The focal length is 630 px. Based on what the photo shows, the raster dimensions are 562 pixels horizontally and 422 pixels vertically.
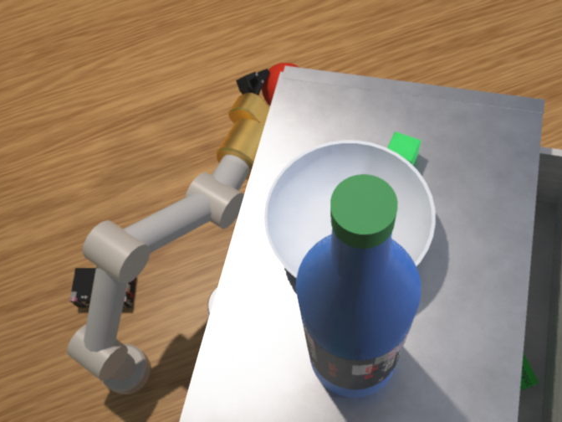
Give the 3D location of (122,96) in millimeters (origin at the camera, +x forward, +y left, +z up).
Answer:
(1310, 334, 241)

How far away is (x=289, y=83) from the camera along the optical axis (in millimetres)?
683

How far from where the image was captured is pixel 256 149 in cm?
93.2

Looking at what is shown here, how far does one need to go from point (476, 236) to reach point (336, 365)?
9.02 inches

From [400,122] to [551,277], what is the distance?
260 mm

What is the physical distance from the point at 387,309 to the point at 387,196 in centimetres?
9.4

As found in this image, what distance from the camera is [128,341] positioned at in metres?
1.083

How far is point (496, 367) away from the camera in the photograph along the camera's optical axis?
1.766 feet

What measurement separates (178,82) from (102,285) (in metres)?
0.608

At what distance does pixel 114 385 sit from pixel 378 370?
0.688m

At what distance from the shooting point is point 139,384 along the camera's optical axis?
102.5 cm

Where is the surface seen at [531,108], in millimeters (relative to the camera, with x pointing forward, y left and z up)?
(643, -253, 103)

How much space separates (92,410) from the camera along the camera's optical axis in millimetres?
1037

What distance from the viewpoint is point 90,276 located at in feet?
3.599

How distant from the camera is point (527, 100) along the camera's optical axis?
2.122 ft

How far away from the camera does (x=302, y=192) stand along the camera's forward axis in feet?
1.989

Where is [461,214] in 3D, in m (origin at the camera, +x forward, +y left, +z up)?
(0.600, -0.171, -0.004)
